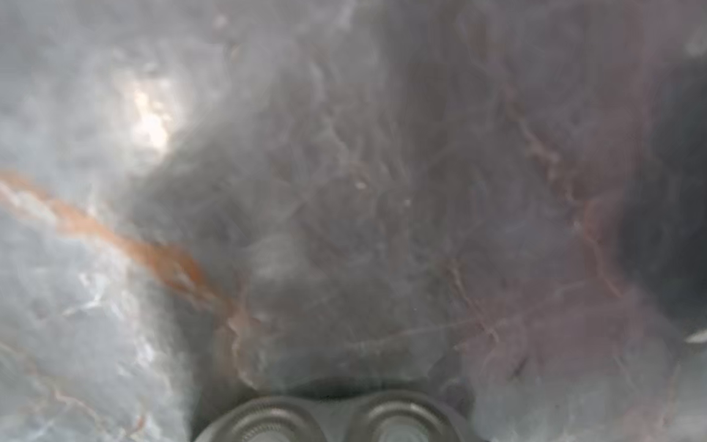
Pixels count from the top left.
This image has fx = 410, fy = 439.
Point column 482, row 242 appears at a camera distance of 6.9 cm.
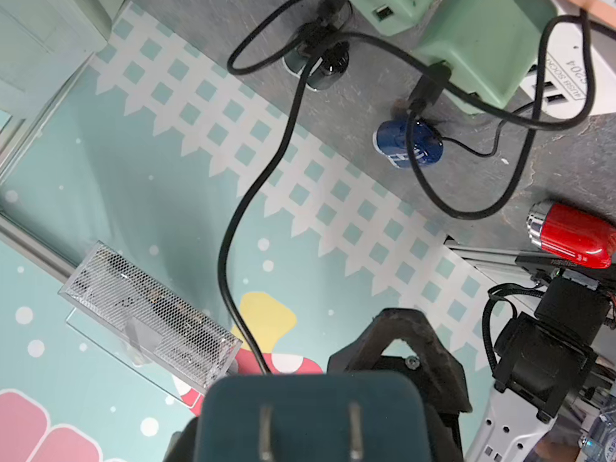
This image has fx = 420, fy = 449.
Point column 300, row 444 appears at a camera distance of 7.6 cm.
